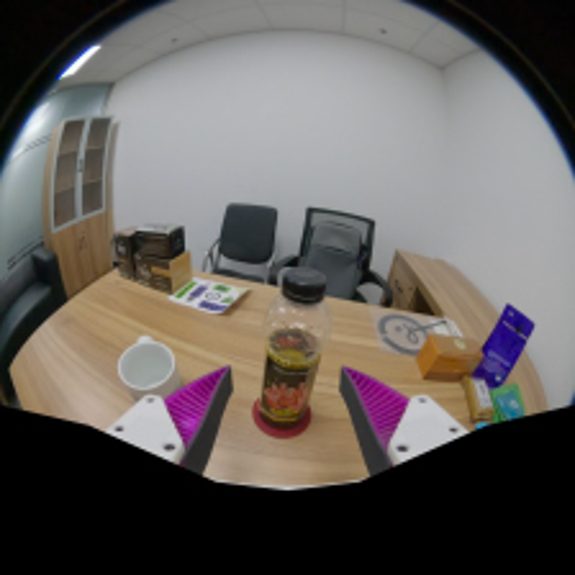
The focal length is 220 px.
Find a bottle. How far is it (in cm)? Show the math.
Location: (291, 352)
Edge pixels: (269, 344), (322, 351)
Size in the image = sqrt((322 - 269)^2 + (351 - 344)^2) = 53 px
Actual size: about 5.2 cm
Distance from the camera = focal length * actual size / size in the image = 220 * 5.2 / 53 = 21.6 cm
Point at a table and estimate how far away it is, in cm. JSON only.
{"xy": [232, 347], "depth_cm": 42.2}
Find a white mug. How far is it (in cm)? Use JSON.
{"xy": [147, 368], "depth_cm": 28.3}
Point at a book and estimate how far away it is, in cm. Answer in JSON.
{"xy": [209, 296], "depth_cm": 56.9}
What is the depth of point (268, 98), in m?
1.238
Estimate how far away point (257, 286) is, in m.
0.659
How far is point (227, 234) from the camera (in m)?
1.504
